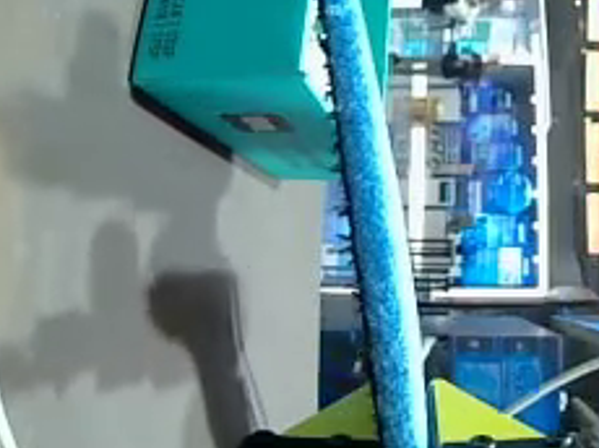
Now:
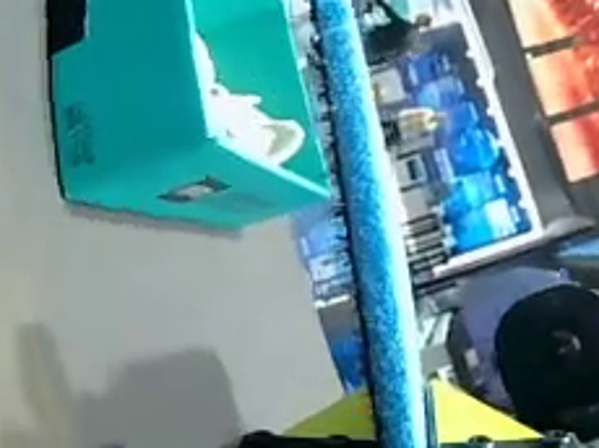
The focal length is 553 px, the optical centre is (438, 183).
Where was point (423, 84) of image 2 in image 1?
[479, 113]
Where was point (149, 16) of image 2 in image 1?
out of view
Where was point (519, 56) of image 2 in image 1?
[579, 116]
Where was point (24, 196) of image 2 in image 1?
[93, 64]
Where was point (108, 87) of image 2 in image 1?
out of view
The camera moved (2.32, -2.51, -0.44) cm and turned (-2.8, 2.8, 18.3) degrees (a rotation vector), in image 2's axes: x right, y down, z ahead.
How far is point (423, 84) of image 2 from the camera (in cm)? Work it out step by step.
Same point in image 1: (479, 113)
Lens distortion: small
Corrected for the turn = (479, 113) rotated by (2.8, -2.8, -18.3) degrees = (424, 81)
Shift in y = 81 - 84 = -3 px, too small to triangulate
Depth by eye ~ 606.0 cm
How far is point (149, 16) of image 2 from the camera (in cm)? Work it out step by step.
Same point in image 1: out of view, so can't triangulate
Depth by eye ~ 36.4 cm
